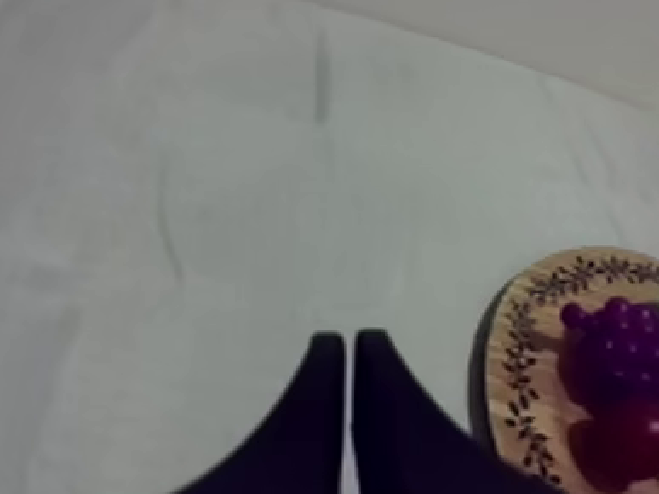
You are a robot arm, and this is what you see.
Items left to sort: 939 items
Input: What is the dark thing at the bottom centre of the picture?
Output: The gripper's two fingers
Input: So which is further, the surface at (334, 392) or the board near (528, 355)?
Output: The board near (528, 355).
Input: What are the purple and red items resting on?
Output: A round wooden board with a leafy border
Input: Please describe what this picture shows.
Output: A dark two-fingered gripper points over a pale cloth surface, with a round wooden board holding purple and red fruit-like items at the lower right.
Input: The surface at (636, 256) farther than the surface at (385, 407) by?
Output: Around 366mm.
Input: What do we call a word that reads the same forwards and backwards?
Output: A word that reads the same in both directions is called a palindrome.
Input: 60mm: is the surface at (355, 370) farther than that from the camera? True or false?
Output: True.
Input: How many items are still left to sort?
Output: 939 items
